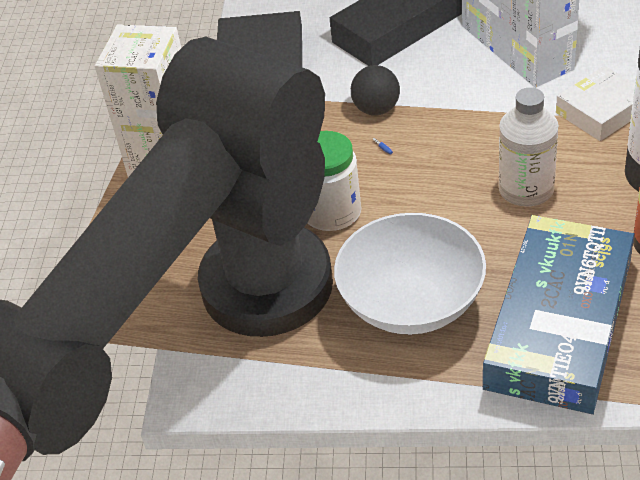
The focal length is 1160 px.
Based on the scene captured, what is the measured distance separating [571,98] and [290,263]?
0.43m

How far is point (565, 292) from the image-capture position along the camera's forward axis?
45.59 inches

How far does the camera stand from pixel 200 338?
1.22m

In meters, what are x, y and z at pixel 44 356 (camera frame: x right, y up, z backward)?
(-0.244, -0.103, -1.024)

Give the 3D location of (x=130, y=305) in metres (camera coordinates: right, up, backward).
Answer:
(-0.175, -0.060, -1.067)

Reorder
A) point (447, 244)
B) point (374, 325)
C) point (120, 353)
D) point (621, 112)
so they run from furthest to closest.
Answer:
point (120, 353), point (621, 112), point (447, 244), point (374, 325)

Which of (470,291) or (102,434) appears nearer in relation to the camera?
(470,291)

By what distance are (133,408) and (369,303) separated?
981 mm

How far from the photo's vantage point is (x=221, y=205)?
1.10 m

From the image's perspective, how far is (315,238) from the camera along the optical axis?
49.46 inches

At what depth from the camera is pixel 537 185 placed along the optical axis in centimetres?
128.4

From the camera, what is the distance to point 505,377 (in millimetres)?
1111

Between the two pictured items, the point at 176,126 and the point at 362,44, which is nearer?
the point at 176,126

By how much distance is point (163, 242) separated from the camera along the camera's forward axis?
3.464ft

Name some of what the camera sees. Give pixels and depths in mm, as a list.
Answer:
- bottle (528, 150): 1245 mm

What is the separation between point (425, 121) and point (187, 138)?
450mm

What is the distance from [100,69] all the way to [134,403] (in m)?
0.97

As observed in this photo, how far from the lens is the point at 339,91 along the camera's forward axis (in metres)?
1.48
